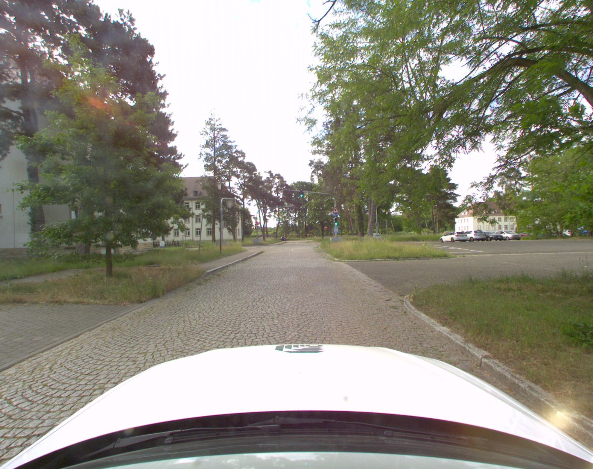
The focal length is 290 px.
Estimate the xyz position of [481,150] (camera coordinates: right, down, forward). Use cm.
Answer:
(355, -160, 561)

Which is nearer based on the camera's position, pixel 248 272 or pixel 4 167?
pixel 248 272

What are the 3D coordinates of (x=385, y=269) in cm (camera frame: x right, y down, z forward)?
(370, 144, 1217)

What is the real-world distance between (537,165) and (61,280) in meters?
46.8

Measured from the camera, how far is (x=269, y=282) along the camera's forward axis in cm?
923

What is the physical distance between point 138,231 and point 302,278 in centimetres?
554

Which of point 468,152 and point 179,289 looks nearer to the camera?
point 468,152

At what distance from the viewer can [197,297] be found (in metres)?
7.66

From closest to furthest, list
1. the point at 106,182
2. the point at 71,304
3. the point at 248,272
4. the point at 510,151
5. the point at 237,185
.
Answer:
the point at 510,151
the point at 71,304
the point at 106,182
the point at 248,272
the point at 237,185

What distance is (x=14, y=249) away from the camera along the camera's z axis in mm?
20069

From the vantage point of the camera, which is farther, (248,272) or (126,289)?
(248,272)

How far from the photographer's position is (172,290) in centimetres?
897

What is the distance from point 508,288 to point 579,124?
4.40 meters

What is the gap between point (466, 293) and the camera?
6.00 m

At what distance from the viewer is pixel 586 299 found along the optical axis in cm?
520

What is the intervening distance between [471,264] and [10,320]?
1501 cm

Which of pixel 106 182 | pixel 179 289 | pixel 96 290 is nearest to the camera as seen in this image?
pixel 96 290

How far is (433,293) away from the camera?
638 centimetres

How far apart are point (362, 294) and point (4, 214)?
25669 millimetres

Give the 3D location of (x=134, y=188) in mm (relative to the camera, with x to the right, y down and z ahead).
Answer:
(-5888, -1643, 10455)

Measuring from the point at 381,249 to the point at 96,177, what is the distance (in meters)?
16.1

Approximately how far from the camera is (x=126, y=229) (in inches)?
366

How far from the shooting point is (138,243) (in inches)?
395
